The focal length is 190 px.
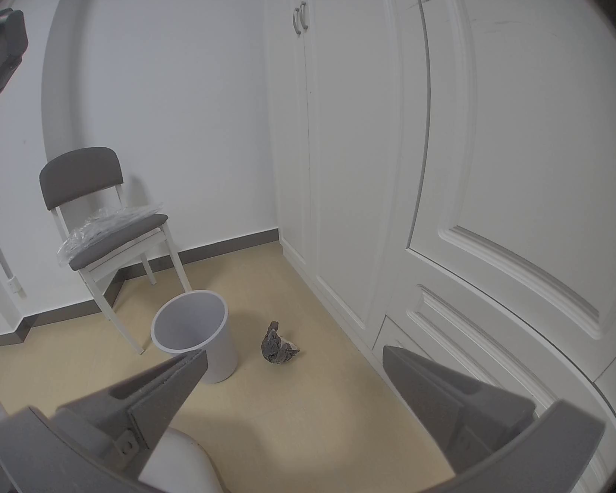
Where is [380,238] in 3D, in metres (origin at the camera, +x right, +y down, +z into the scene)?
(0.161, -0.018, 0.417)

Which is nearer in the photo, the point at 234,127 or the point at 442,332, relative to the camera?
the point at 442,332

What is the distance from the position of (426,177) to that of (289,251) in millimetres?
809

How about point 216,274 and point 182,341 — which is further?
point 216,274

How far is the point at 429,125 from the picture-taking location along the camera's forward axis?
0.810ft

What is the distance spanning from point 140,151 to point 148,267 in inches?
25.23

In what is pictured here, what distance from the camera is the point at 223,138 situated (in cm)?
92.8

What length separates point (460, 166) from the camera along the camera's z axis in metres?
0.226

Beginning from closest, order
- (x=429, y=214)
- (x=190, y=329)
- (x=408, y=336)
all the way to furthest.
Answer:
1. (x=429, y=214)
2. (x=408, y=336)
3. (x=190, y=329)

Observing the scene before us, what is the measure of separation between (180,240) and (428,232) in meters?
1.226

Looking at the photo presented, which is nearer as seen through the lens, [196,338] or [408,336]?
[408,336]

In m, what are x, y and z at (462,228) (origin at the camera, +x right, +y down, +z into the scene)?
(0.236, -0.030, 0.250)

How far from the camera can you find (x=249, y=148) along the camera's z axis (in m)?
1.018

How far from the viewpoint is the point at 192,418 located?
14.75 inches

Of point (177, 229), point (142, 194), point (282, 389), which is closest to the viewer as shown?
point (282, 389)

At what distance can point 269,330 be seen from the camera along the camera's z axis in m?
0.541

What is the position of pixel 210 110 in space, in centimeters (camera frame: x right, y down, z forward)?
(-50.4, -73.3, 82.8)

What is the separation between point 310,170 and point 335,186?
0.460 feet

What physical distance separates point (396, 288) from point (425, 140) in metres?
0.290

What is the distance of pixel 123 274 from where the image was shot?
2.952 ft

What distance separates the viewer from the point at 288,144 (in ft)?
2.335

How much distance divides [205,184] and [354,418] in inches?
48.87

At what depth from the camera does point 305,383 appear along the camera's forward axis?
0.519 m
